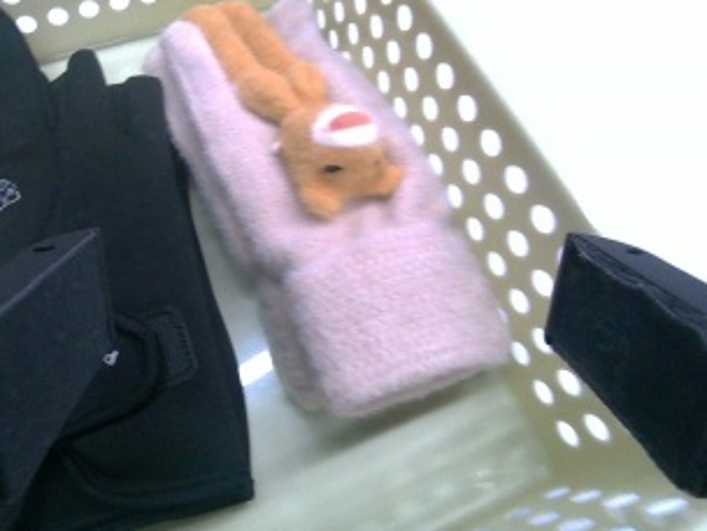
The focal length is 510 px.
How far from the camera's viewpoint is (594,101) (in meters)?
0.282

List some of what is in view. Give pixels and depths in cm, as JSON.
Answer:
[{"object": "pink knitted glove", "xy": [363, 292], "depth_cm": 16.8}, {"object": "black glove", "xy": [73, 187], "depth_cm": 18.0}, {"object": "orange plush rabbit", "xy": [317, 129], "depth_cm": 17.6}, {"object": "pale green perforated basket", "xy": [524, 199], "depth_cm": 16.6}]

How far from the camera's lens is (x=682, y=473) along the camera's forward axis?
0.075m

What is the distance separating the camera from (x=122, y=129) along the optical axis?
0.646 feet

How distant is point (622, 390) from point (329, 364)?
92 millimetres

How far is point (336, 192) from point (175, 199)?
0.062m

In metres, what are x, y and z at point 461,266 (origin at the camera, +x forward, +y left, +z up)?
(0.180, -0.037, 0.000)

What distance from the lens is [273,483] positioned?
0.172m

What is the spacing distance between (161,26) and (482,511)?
26.1 cm

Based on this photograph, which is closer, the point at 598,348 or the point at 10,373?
the point at 10,373

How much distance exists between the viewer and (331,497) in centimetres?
17.3

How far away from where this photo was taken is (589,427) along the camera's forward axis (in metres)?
0.170

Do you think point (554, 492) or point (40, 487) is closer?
point (40, 487)

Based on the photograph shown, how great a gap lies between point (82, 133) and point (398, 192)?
0.421 feet

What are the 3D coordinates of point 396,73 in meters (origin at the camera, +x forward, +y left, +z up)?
(0.205, -0.017, 0.077)

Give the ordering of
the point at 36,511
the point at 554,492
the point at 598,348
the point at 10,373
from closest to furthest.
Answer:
the point at 10,373 → the point at 598,348 → the point at 36,511 → the point at 554,492

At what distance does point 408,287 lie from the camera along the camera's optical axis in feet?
0.557

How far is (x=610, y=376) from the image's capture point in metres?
0.089
